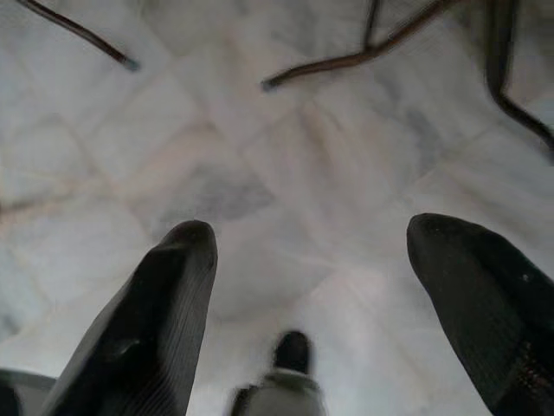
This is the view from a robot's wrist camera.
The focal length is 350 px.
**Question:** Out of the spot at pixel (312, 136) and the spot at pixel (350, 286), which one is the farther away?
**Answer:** The spot at pixel (312, 136)

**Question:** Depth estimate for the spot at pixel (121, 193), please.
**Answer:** 74.8 cm

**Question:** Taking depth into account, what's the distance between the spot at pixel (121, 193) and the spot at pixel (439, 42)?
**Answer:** 82.7 cm

